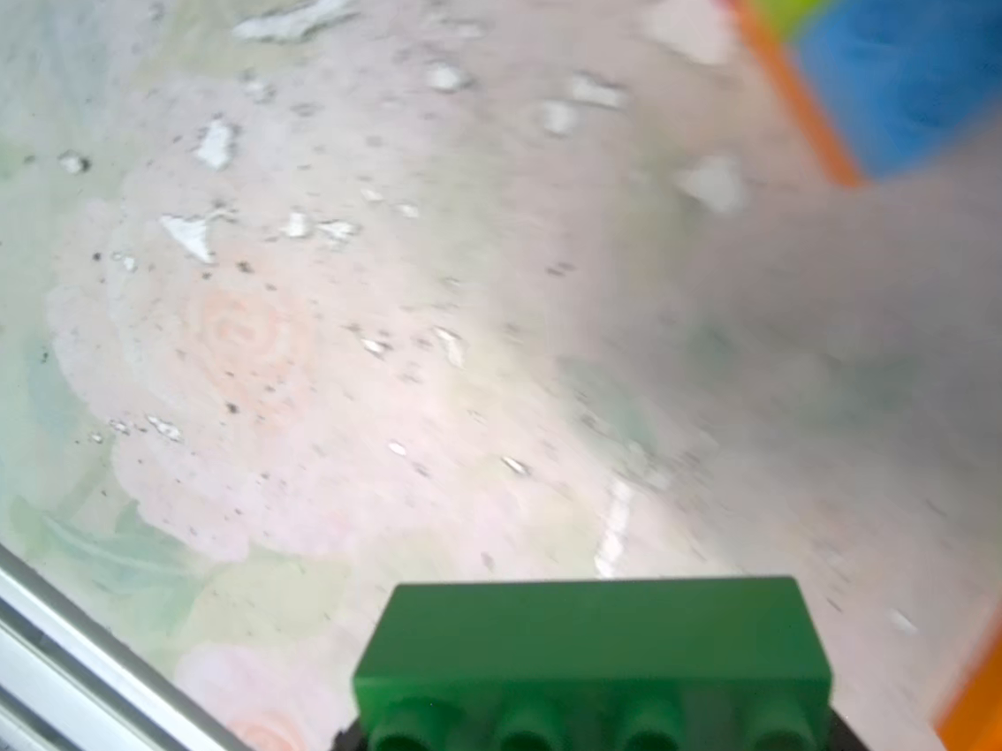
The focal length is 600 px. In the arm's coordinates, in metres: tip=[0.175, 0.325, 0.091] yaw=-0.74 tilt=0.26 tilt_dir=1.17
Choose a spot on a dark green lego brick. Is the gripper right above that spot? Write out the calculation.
Dark green lego brick: pixel (595, 716)
Going straight down, the gripper lands at: (585, 733)
Offset right in the image ≈ 0.003 m
Offset up in the image ≈ 0.016 m
Image right, in the arm's axes = (cos(yaw), sin(yaw)) = (cos(-0.74), sin(-0.74)) = (0.738, -0.674)
Image up, in the arm's axes = (-sin(yaw), cos(yaw)) = (0.674, 0.738)
Move = offset right × image right + offset up × image up = 0.003 × (0.738, -0.674) + 0.016 × (0.674, 0.738) = (0.013, 0.010) m
New position = tip + move = (0.175, 0.325) + (0.013, 0.010) = (0.188, 0.335) m
Length of the move = √(0.013² + 0.010²) = 0.016 m
Lined up (within 0.02 m)? 0.016 < 0.02, so yes
